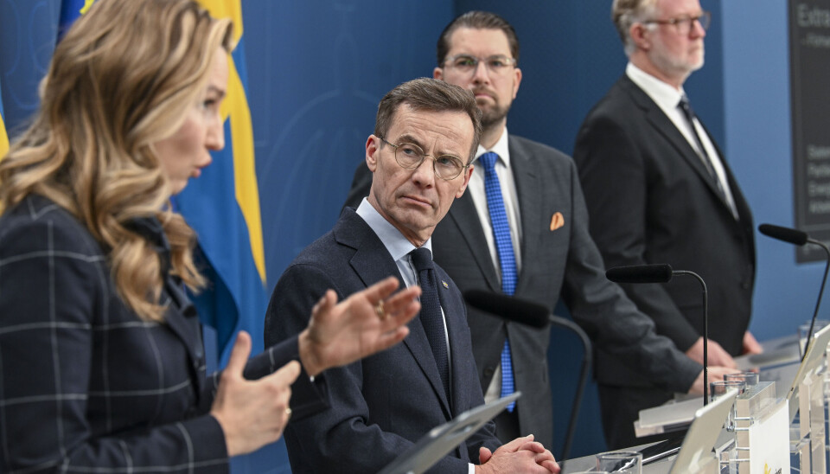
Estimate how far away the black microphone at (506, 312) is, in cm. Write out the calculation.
Opposite edges: (463, 295), (550, 319)
Real span across the view ≈ 10.0 cm
Span in the image = √((550 − 463)² + (319 − 295)²) = 90 px
Focal length ≈ 2110 px
Distance = focal length × real span / span in the image = 2110 × 10.0 / 90 = 234.4 cm
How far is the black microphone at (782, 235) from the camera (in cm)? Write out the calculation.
Opposite edges: (758, 226), (807, 240)
Real span across the view ≈ 7.4 cm
Span in the image = √((807 − 758)² + (240 − 226)²) = 51 px
Distance = focal length × real span / span in the image = 2110 × 7.4 / 51 = 306.2 cm
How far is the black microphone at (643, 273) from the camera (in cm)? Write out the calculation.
Opposite edges: (605, 275), (673, 273)
Real span across the view ≈ 8.7 cm
Span in the image = √((673 − 605)² + (275 − 273)²) = 68 px
Distance = focal length × real span / span in the image = 2110 × 8.7 / 68 = 270.0 cm
